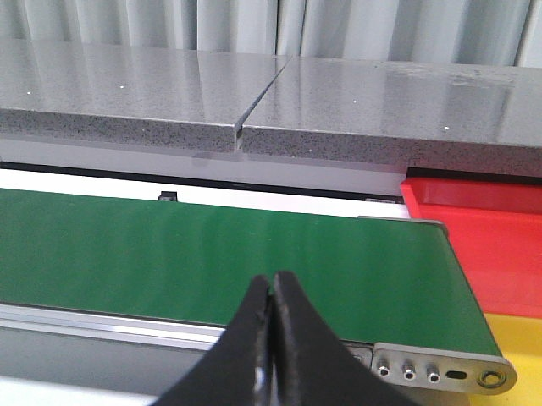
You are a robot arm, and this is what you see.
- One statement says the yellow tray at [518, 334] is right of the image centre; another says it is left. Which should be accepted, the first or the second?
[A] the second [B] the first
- B
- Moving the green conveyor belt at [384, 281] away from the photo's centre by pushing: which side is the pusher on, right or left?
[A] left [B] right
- A
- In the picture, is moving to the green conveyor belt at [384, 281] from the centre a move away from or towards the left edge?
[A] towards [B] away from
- B
